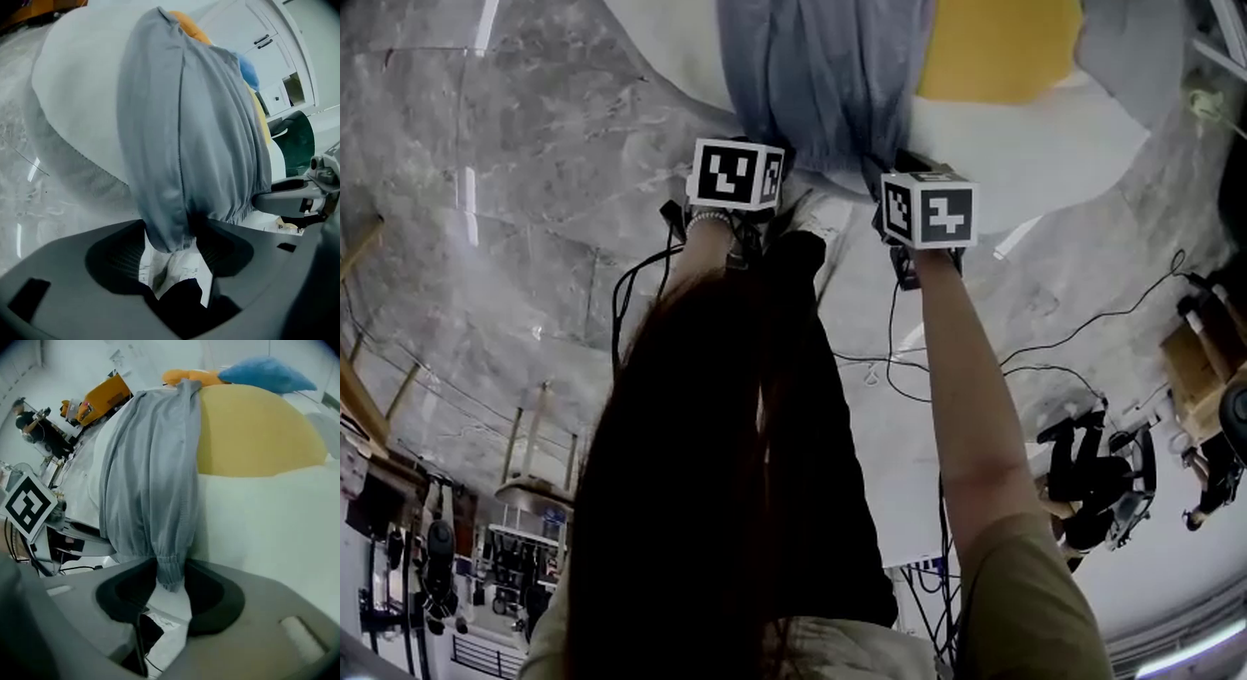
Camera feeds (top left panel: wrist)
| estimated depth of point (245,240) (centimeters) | 4.2 |
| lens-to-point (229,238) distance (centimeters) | 4.9 |
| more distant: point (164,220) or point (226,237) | point (164,220) |
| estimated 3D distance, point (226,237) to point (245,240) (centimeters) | 1.2 |
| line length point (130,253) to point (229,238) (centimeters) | 7.3 |
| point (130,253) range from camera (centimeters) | 6.1 |
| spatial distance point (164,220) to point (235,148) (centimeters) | 10.3 |
